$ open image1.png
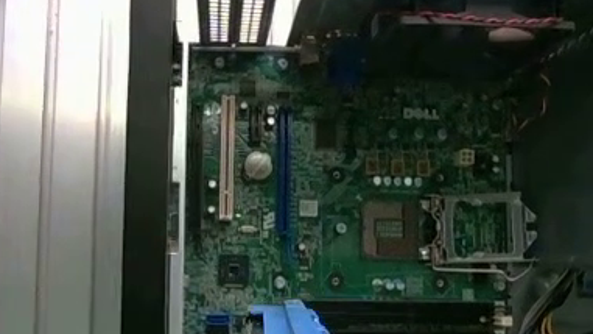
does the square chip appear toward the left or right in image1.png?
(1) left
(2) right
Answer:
(2)
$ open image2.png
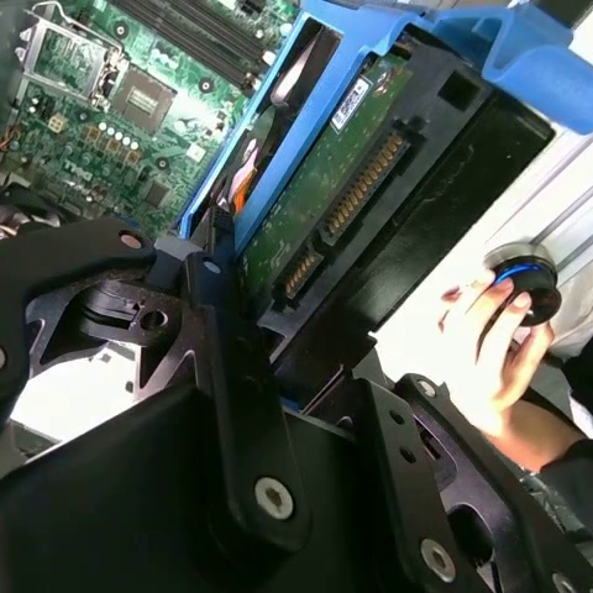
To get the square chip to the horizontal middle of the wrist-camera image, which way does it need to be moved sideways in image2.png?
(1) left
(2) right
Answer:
(2)
